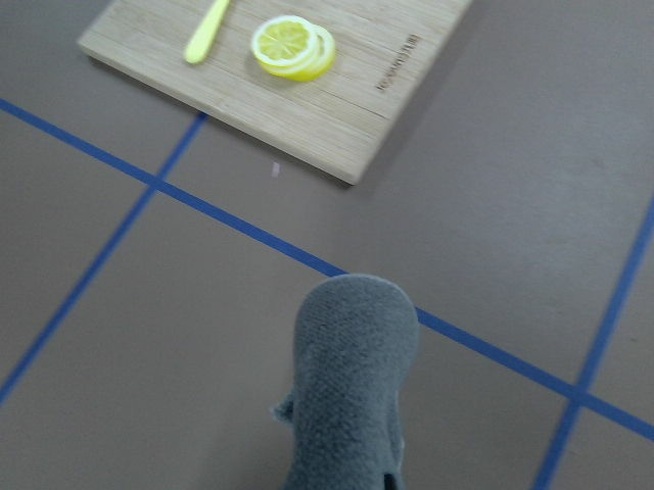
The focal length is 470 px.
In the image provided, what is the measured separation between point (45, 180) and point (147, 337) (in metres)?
0.19

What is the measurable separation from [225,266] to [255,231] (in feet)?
0.13

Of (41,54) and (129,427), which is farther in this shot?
(41,54)

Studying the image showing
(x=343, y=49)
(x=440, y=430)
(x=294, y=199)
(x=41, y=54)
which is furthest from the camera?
(x=41, y=54)

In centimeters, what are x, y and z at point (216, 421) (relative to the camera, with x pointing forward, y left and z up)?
(36.2, 8.6, -13.6)

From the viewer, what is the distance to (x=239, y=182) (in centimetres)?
42.7

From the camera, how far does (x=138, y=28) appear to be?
18.95 inches

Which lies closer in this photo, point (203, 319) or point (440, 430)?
point (440, 430)

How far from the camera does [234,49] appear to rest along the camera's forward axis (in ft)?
1.51

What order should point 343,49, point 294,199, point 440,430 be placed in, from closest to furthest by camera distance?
point 440,430 → point 294,199 → point 343,49

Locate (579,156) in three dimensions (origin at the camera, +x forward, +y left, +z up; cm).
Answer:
(40.3, -21.5, 7.4)

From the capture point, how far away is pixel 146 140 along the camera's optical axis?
0.45 meters

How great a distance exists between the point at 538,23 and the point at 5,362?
1.857 feet

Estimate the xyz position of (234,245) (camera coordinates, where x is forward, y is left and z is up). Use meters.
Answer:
(0.408, 0.081, -0.002)

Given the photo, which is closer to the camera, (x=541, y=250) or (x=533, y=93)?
(x=541, y=250)

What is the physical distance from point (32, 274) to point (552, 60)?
0.51 meters

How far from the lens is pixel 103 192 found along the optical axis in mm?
438

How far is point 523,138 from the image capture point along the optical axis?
1.356 feet

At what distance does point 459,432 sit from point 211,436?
0.18m

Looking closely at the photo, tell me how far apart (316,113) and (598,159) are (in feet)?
0.81

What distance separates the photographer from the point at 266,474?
34.7 centimetres

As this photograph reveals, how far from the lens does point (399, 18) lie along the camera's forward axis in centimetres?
45.3

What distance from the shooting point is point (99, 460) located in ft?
1.18
